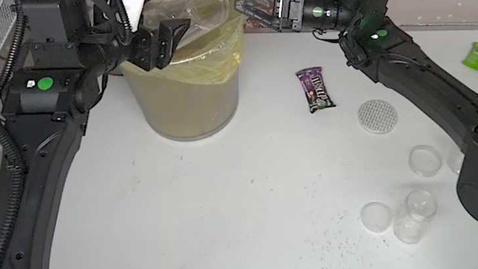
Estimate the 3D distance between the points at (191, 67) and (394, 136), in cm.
48.2
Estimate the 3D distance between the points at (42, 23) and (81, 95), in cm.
9.0
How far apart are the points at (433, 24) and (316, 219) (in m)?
0.643
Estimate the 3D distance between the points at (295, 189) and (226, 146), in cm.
18.1
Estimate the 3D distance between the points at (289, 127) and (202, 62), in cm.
31.4
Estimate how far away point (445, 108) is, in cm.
60.9
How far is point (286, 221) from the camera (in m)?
0.917
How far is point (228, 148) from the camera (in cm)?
104.5
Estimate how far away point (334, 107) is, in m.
1.069
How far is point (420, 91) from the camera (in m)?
0.643
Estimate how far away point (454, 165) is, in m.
0.986
